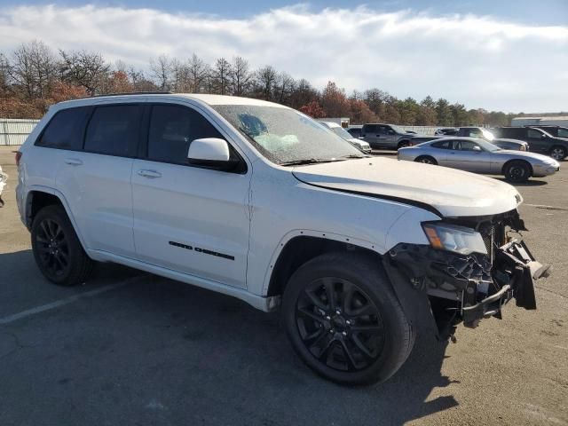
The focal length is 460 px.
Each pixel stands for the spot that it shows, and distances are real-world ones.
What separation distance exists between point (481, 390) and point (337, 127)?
18.0 metres

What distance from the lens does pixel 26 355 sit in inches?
133

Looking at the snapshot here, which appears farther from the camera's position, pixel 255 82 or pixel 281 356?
pixel 255 82

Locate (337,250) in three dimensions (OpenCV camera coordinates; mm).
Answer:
(361, 254, 3090)

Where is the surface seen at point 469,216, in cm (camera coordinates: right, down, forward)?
(112, 2, 277)

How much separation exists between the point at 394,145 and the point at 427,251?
2745cm

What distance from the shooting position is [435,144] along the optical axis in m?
16.3

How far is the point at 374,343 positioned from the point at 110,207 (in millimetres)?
2618

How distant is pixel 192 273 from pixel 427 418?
6.48ft

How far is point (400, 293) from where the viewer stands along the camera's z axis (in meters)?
2.74

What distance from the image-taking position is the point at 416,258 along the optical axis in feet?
8.59

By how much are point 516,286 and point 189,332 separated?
249 cm

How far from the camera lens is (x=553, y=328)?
3.95 m

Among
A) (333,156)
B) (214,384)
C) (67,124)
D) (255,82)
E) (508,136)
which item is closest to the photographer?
(214,384)

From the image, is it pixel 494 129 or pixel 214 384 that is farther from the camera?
pixel 494 129

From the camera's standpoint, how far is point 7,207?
9.07m

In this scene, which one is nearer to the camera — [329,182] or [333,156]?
[329,182]

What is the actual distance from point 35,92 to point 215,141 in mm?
59058

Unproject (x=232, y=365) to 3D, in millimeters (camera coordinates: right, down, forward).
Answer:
(-373, 1092, 3295)

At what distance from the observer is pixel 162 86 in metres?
64.1

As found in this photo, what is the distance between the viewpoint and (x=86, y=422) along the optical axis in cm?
264

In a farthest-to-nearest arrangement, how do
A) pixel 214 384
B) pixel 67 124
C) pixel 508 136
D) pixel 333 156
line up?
pixel 508 136 → pixel 67 124 → pixel 333 156 → pixel 214 384

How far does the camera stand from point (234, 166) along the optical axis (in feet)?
11.0
